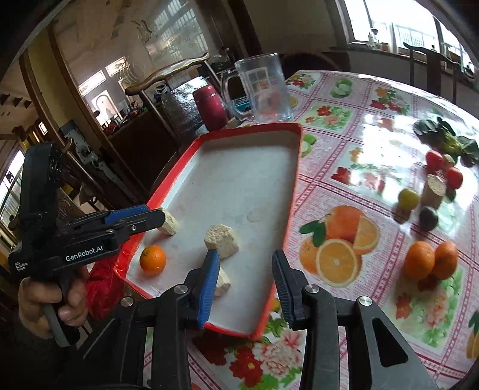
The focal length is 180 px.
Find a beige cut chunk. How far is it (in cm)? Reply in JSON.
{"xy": [220, 237], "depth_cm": 17.1}
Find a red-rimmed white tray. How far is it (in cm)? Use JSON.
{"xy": [235, 178], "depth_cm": 27.2}
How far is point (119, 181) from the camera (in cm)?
101.2
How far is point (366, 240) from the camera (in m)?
0.153
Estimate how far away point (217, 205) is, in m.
0.246
